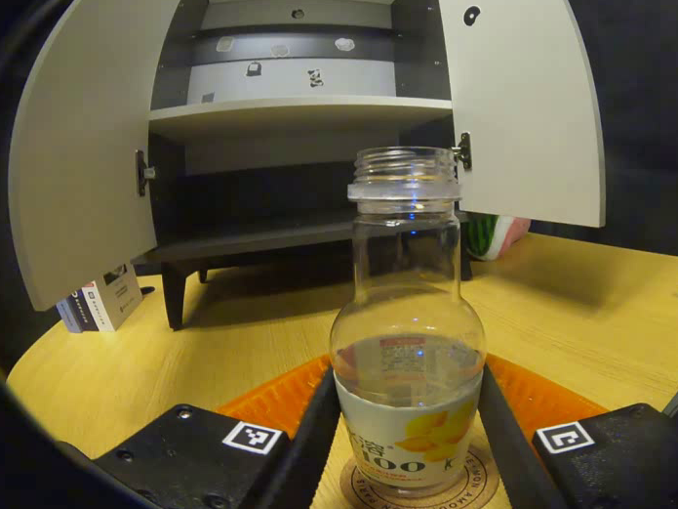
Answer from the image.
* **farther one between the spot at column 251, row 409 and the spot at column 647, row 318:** The spot at column 647, row 318
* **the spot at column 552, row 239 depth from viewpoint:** 63 centimeters
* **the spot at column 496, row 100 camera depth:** 31 centimeters
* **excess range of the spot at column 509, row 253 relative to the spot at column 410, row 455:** 48 centimeters
